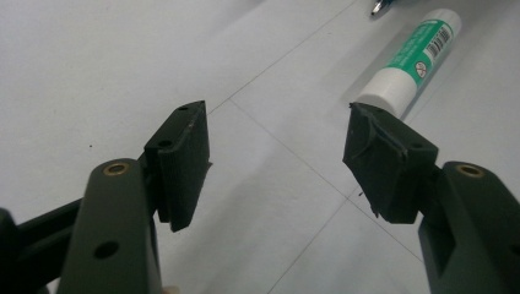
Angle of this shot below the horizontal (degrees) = 62
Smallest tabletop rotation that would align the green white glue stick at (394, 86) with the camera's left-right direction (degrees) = 49
